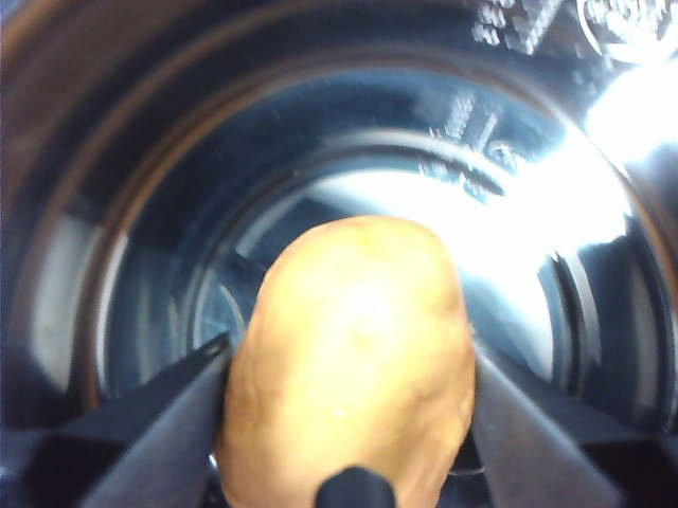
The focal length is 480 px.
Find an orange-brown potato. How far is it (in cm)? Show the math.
Pixel: (351, 275)
Edges: (346, 219), (346, 469)
Apparent size = 469 - 219 = 250 px
True size ~ 5.4 cm
Depth = focal length * true size / apparent size = 480 * 5.4 / 250 = 10.4 cm
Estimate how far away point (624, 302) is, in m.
0.14
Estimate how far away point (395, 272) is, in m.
0.10
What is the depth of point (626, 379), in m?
0.14
